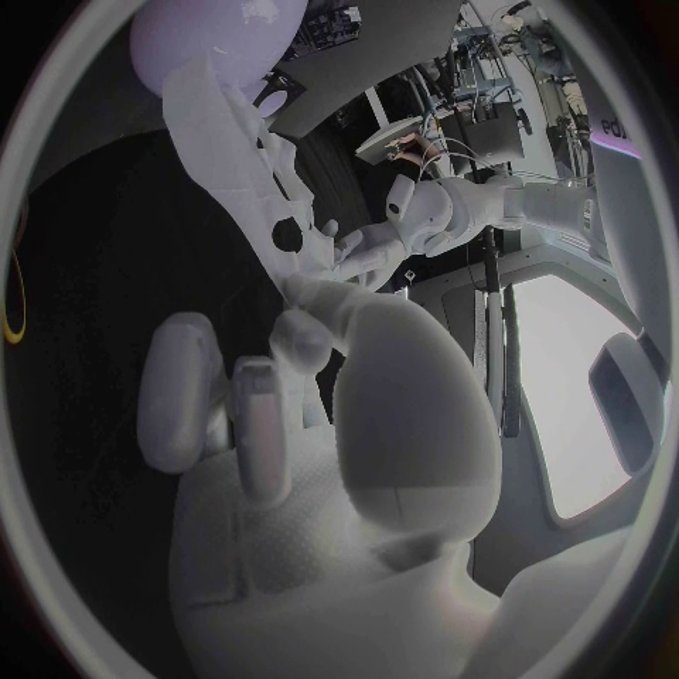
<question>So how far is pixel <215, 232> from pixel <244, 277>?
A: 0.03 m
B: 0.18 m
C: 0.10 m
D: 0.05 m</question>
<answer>B</answer>
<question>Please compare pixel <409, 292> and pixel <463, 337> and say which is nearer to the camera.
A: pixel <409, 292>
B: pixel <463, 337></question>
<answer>B</answer>
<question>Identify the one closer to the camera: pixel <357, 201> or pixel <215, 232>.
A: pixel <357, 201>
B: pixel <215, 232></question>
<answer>B</answer>
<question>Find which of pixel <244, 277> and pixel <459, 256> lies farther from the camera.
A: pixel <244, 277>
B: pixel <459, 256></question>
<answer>B</answer>
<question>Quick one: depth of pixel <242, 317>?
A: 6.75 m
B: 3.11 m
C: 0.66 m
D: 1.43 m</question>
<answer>C</answer>
